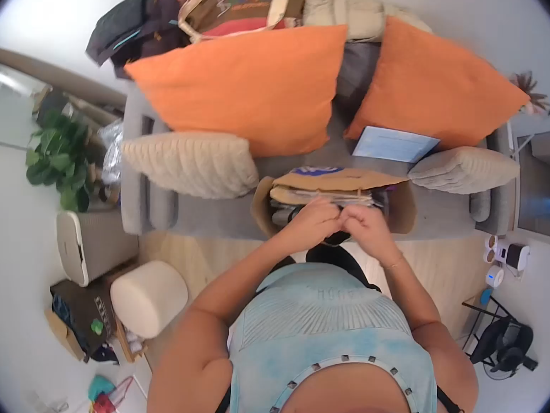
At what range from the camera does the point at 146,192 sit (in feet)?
2.67

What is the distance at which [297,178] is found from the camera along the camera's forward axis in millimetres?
481

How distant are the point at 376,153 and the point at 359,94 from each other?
9.04 inches

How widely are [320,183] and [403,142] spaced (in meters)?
0.42

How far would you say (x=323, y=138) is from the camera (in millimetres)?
762

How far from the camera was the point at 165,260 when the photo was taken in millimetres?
1382

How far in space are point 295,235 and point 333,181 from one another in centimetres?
19.5

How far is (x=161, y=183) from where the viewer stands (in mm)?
650

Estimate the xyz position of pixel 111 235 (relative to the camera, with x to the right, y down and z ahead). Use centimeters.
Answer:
(-97.7, 17.0, 102.7)

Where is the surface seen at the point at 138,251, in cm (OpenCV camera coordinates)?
(-98.6, 32.5, 133.7)

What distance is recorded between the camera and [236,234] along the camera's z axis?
3.061 ft

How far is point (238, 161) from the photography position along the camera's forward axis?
54.2 centimetres

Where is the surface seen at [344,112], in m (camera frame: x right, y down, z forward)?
(0.269, -0.362, 0.760)

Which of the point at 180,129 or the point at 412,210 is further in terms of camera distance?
the point at 180,129

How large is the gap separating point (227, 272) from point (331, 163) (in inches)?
24.69

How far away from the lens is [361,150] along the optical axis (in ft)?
2.43

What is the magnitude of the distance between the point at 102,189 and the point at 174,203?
931 millimetres

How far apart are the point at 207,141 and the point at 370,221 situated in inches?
16.36

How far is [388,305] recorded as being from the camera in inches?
8.53
